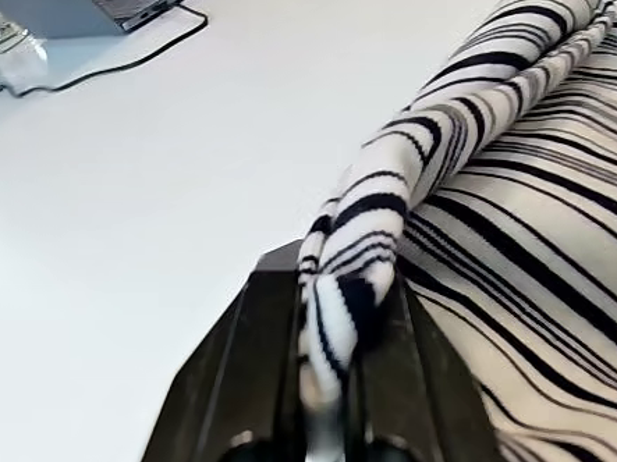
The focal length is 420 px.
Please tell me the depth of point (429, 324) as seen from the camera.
About 6.4 cm
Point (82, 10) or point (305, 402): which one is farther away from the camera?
Point (82, 10)
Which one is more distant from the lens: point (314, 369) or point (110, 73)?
Point (110, 73)
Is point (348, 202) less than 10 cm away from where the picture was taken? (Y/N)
Y
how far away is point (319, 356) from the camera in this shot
About 6.3 cm
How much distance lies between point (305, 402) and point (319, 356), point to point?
About 0.7 cm
